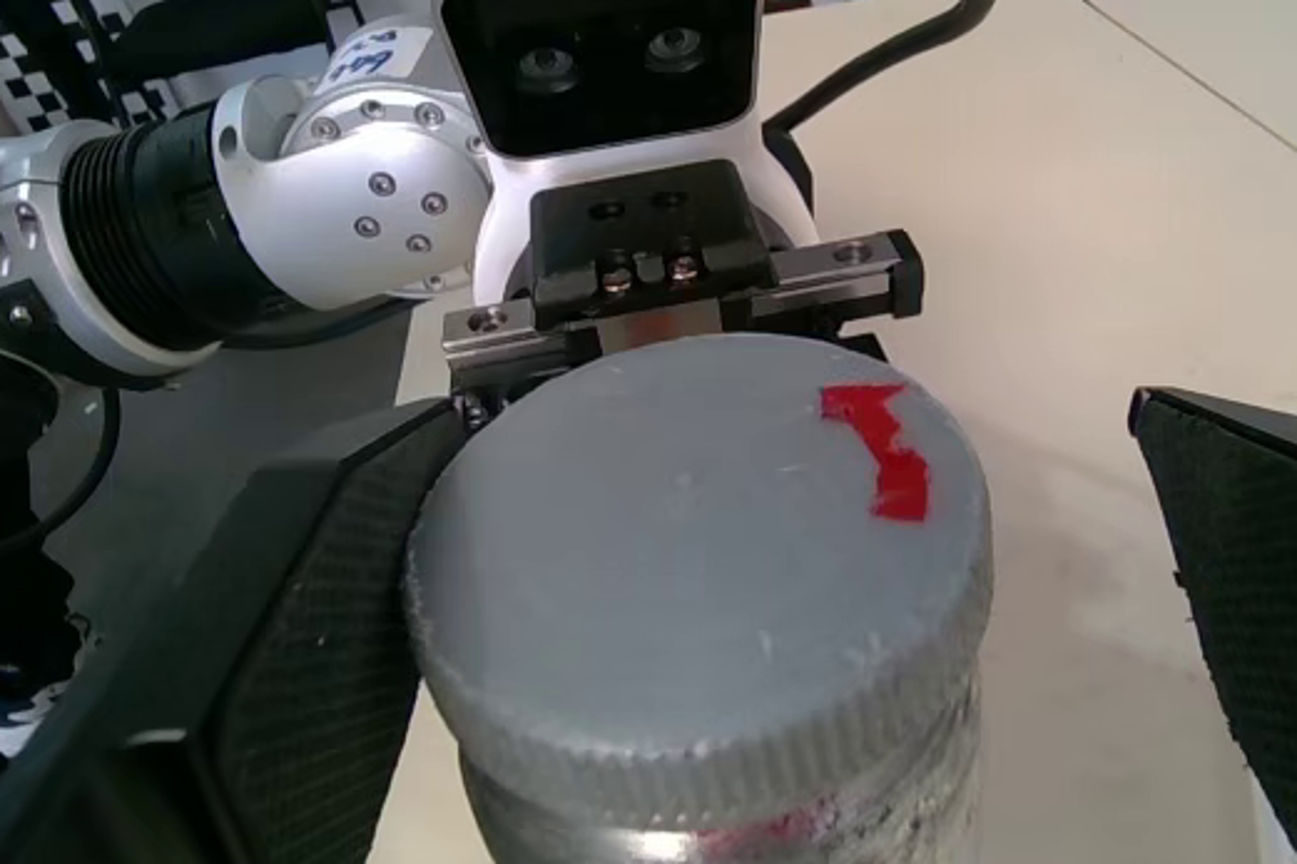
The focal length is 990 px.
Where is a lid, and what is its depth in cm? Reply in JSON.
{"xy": [698, 588], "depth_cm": 7.4}
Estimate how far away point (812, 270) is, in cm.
15.2
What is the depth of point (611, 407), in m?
0.09
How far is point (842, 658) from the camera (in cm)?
6.8
